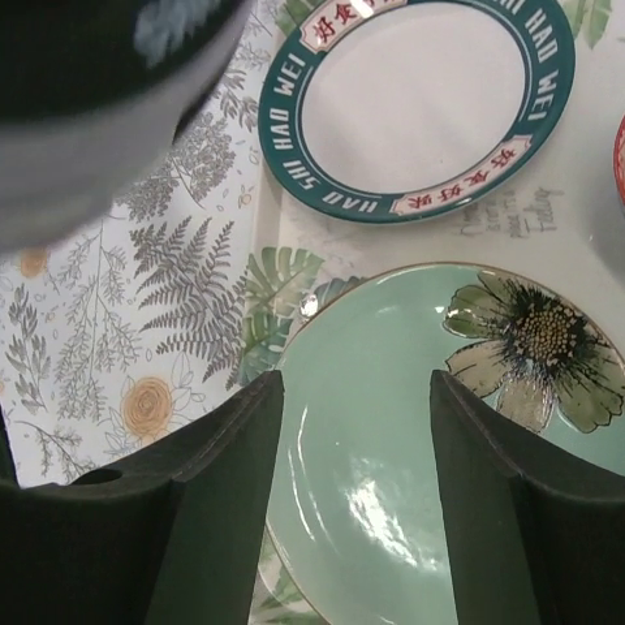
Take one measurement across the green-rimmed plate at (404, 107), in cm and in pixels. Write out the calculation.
Actual size ≈ 19.3 cm
Edges: (259, 111), (561, 111)
Size in pixels = 561 - 259 = 302 px
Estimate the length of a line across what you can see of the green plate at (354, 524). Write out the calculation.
Actual size ≈ 19.6 cm
Edges: (276, 545), (592, 323)
Size in pixels = √((592 - 276)² + (545 - 323)²) = 386 px
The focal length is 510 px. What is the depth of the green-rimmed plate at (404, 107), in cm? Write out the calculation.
Depth = focal length × actual size / size in pixels = 510 × 19.3 / 302 = 32.6 cm
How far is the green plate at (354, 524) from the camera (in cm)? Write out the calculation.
Depth = focal length × actual size / size in pixels = 510 × 19.6 / 386 = 25.9 cm
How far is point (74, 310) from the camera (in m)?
0.386
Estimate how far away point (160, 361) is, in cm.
35.1
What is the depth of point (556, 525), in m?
0.054
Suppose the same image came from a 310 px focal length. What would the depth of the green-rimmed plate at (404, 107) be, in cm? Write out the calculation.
Depth = focal length × actual size / size in pixels = 310 × 19.3 / 302 = 19.8 cm
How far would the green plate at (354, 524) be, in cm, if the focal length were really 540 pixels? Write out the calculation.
Depth = focal length × actual size / size in pixels = 540 × 19.6 / 386 = 27.4 cm
